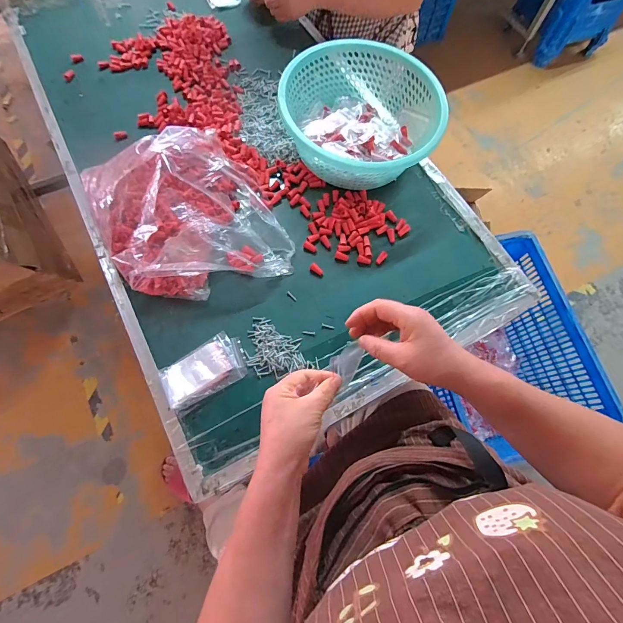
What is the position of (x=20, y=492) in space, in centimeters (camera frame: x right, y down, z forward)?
(-93.8, 58.2, 111.6)

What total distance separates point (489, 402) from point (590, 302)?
1.444 metres

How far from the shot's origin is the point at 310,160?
0.583 meters

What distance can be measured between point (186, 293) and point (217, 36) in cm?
60.8

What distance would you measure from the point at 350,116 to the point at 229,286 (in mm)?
386

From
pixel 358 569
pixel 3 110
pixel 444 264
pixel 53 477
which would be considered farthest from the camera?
pixel 3 110

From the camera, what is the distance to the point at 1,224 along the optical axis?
3.200 ft

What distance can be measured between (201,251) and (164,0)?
71.5 cm

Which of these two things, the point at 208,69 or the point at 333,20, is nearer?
the point at 208,69

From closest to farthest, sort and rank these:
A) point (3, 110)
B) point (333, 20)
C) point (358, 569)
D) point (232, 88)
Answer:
point (358, 569), point (232, 88), point (333, 20), point (3, 110)

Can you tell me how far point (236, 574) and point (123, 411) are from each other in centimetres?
107.0

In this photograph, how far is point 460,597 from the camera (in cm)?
19.2

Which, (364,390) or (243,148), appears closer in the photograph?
(364,390)

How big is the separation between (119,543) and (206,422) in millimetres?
925

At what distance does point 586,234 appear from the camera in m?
1.472

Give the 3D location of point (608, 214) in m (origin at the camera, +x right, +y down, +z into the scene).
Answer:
(1.297, -0.424, 1.516)

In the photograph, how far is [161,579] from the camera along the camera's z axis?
106.7 cm

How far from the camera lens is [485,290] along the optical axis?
566 mm

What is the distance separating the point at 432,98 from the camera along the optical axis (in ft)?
1.935

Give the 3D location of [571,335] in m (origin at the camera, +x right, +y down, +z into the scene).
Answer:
(0.756, 0.068, 1.015)

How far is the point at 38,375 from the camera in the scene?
124.1 centimetres

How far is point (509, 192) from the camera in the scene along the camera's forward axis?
157.3 centimetres

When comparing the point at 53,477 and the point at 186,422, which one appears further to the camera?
the point at 53,477
